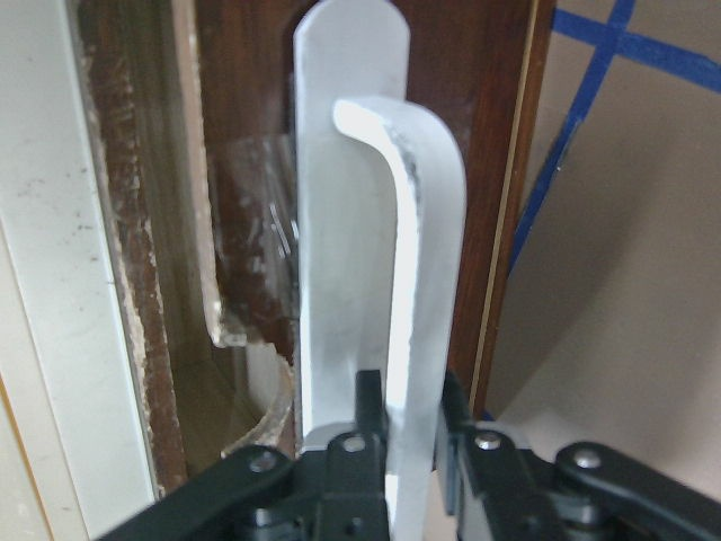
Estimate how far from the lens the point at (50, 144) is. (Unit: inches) 6.0
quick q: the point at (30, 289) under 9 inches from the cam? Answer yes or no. Yes.
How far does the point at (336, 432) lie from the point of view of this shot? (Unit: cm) 12.1
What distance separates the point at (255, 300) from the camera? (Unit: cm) 13.0
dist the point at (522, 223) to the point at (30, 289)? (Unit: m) 0.229
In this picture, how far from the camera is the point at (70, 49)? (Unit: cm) 14.7
